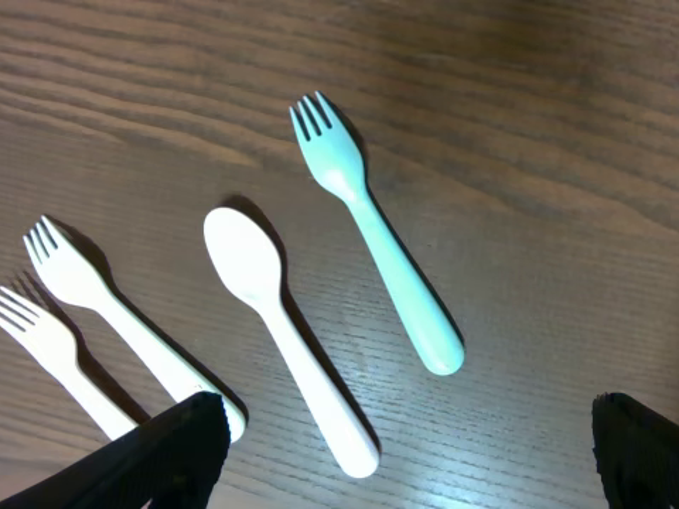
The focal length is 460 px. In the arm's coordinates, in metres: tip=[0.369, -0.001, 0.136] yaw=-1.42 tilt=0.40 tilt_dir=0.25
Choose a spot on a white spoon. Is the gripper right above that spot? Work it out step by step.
White spoon: at (239, 245)
Spot straight below the gripper: (412, 304)
Offset right in the image ~ -0.089 m
Offset up in the image ~ 0.030 m
Image right, in the arm's axes = (cos(yaw), sin(yaw)) = (cos(-1.42), sin(-1.42)) = (0.150, -0.989)
Image up, in the arm's axes = (-sin(yaw), cos(yaw)) = (0.989, 0.150)
Move = offset right * image right + offset up * image up = -0.089 * (0.150, -0.989) + 0.030 * (0.989, 0.150) = (0.016, 0.093) m
New position = tip + move = (0.369, -0.001) + (0.016, 0.093) = (0.385, 0.092) m
Length of the move = sqrt(0.016**2 + 0.093**2) = 0.094 m
Lined up (within 0.02 m)? 0.094 >= 0.02, so no
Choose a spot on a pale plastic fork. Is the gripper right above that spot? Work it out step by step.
Pale plastic fork: at (331, 153)
Spot straight below the gripper: (412, 304)
Offset right in the image ~ -0.041 m
Offset up in the image ~ 0.076 m
Image right, in the arm's axes = (cos(yaw), sin(yaw)) = (cos(-1.42), sin(-1.42)) = (0.150, -0.989)
Image up, in the arm's axes = (-sin(yaw), cos(yaw)) = (0.989, 0.150)
Move = offset right * image right + offset up * image up = -0.041 * (0.150, -0.989) + 0.076 * (0.989, 0.150) = (0.069, 0.052) m
New position = tip + move = (0.369, -0.001) + (0.069, 0.052) = (0.438, 0.051) m
Length of the move = sqrt(0.069**2 + 0.052**2) = 0.086 m
Lined up (within 0.02 m)? 0.086 >= 0.02, so no
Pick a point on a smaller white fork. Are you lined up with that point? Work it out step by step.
Smaller white fork: at (33, 325)
Spot straight below the gripper: (412, 304)
Offset right in the image ~ -0.209 m
Offset up in the image ~ -0.016 m
Image right, in the arm's axes = (cos(yaw), sin(yaw)) = (cos(-1.42), sin(-1.42)) = (0.150, -0.989)
Image up, in the arm's axes = (-sin(yaw), cos(yaw)) = (0.989, 0.150)
Move = offset right * image right + offset up * image up = -0.209 * (0.150, -0.989) + (-0.016) * (0.989, 0.150) = (-0.047, 0.204) m
New position = tip + move = (0.369, -0.001) + (-0.047, 0.204) = (0.322, 0.203) m
Length of the move = sqrt((-0.047)**2 + 0.204**2) = 0.209 m
Lined up (within 0.02 m)? 0.209 >= 0.02, so no
